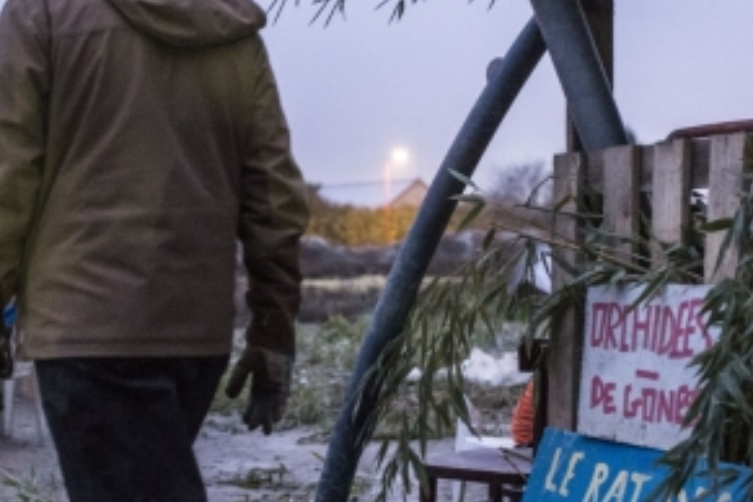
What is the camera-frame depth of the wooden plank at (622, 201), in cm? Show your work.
Opposite edges: (619, 146), (622, 257)
Physical size across the line of sight ≈ 33.4 cm
Apparent size = √((622 − 619)² + (257 − 146)²) = 111 px
Focal length ≈ 1270 px
Distance = focal length × physical size / apparent size = 1270 × 33.4 / 111 = 382.1 cm
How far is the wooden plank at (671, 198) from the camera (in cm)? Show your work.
Opposite edges: (673, 139), (670, 245)
Physical size across the line of sight ≈ 30.3 cm
Apparent size = √((673 − 670)² + (245 − 139)²) = 106 px
Distance = focal length × physical size / apparent size = 1270 × 30.3 / 106 = 363.0 cm
